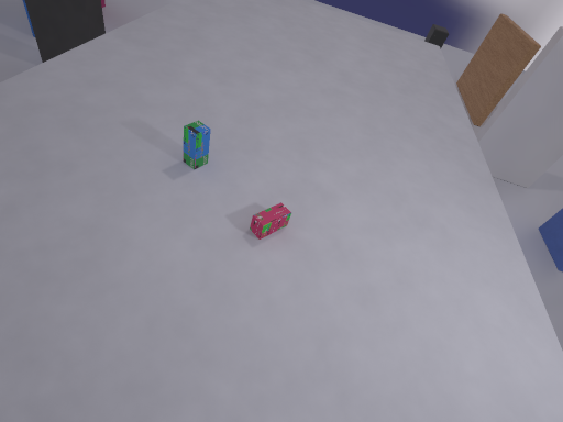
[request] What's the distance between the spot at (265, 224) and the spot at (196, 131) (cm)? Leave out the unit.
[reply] 19.2
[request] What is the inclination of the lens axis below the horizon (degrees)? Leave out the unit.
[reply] 45
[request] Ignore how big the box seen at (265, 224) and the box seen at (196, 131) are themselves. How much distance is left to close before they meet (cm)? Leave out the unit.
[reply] 15.5
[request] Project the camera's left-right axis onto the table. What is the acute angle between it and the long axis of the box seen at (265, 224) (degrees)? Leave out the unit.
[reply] 41
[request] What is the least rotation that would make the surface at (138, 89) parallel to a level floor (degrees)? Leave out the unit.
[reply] 0
